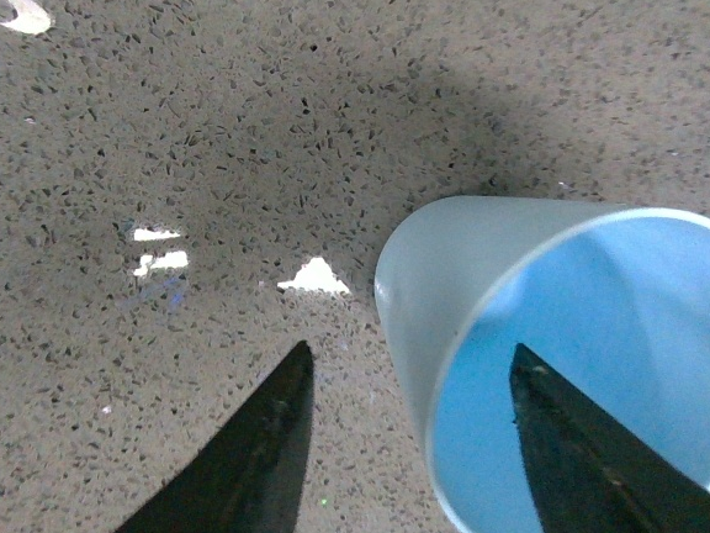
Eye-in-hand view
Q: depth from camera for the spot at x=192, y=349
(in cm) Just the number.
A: 16
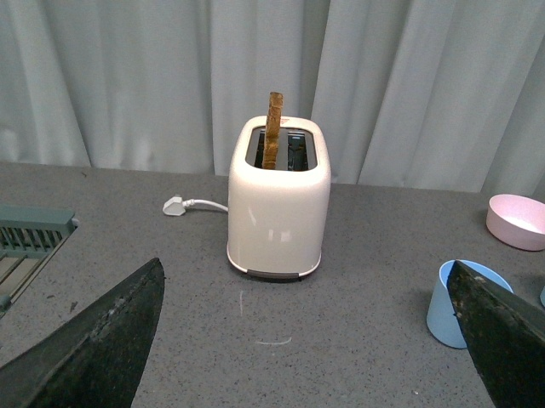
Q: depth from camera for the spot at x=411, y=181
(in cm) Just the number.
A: 72
